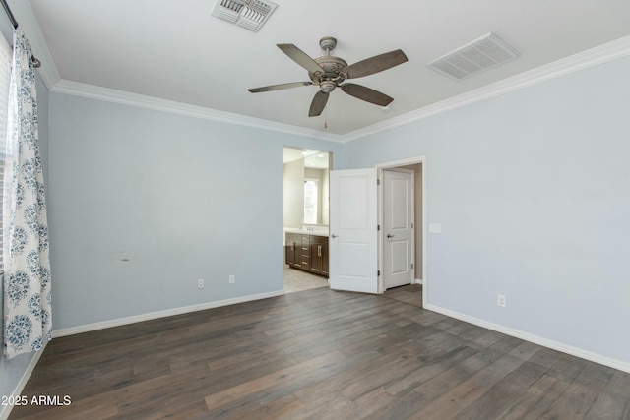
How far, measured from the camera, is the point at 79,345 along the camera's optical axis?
2.95 m

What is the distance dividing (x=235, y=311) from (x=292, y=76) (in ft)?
9.84

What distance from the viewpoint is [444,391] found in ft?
7.19

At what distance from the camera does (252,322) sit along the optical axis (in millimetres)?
3568

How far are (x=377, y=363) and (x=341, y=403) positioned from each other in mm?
647

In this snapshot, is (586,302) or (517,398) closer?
(517,398)

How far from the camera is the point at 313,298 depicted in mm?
4520

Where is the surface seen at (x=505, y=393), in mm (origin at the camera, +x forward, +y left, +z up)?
(2172, -1401, -1354)

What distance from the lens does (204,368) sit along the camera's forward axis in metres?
2.53

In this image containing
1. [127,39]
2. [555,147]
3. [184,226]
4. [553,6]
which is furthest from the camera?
[184,226]

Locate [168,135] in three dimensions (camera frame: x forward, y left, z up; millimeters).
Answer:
(3818, 1891, 968)

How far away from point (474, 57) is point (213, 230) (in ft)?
11.9

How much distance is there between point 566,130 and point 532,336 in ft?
6.81

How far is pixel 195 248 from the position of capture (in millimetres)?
3979

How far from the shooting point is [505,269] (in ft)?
10.7

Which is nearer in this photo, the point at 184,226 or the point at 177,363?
the point at 177,363

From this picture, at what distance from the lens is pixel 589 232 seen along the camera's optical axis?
268 cm

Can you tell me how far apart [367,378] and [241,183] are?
9.99 ft

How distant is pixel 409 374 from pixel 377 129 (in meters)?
3.54

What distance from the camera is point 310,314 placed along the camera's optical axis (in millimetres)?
3834

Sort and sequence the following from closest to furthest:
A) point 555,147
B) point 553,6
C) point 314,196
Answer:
1. point 553,6
2. point 555,147
3. point 314,196

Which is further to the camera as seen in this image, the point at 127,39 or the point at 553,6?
the point at 127,39

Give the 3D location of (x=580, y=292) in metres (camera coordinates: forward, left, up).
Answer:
(2.72, -2.45, -0.76)
